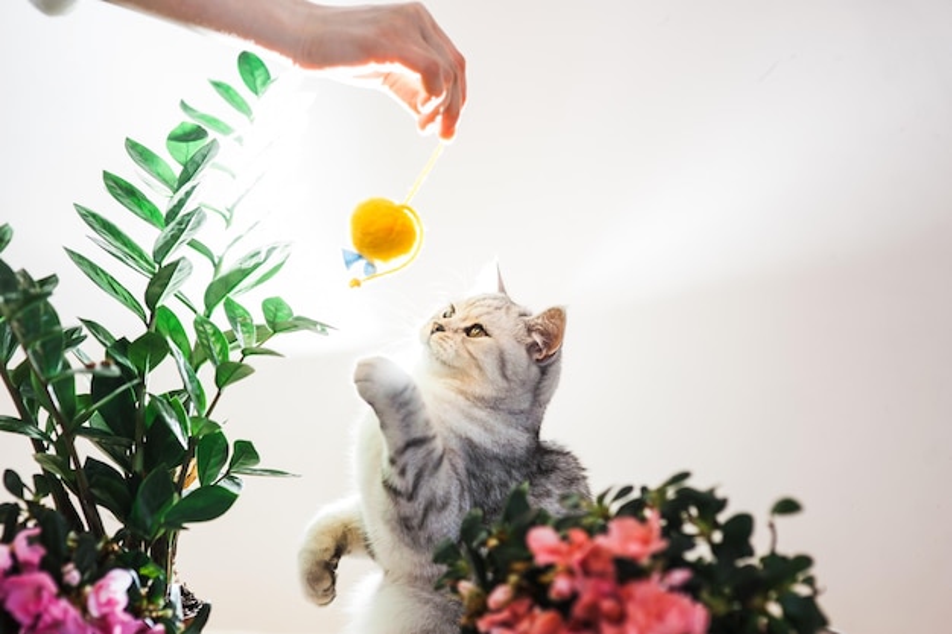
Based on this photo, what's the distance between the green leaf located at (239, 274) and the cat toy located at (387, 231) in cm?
13
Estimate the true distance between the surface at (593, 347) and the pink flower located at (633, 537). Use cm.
83
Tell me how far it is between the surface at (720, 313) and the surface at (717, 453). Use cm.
16
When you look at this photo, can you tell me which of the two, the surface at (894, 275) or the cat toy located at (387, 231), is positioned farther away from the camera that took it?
surface at (894, 275)
